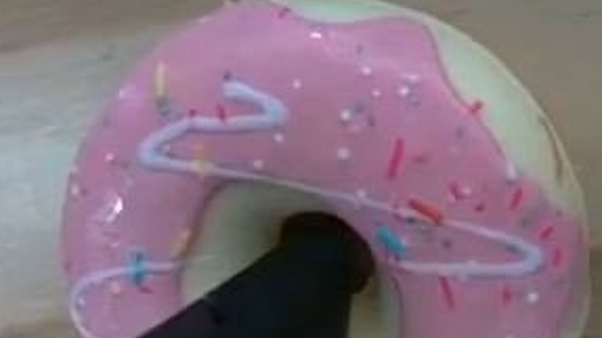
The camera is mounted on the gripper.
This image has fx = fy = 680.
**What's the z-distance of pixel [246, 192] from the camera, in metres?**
Roughly 0.100 m

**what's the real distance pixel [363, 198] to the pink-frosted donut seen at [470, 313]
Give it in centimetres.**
Roughly 2.3 cm

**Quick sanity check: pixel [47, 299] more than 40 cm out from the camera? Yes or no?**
No

